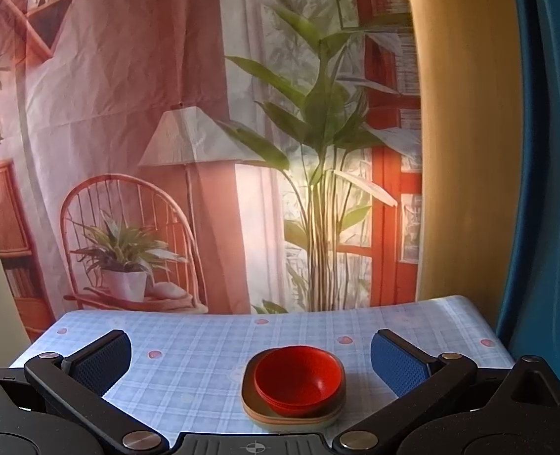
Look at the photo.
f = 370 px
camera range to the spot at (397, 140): 70.3 cm
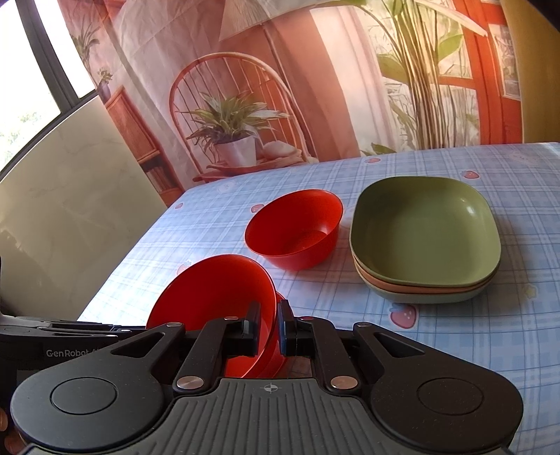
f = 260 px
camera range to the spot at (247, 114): 60.3 cm
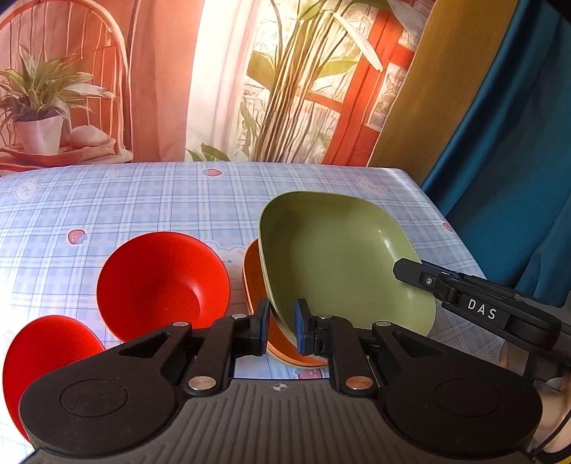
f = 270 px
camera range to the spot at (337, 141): 51.5 cm
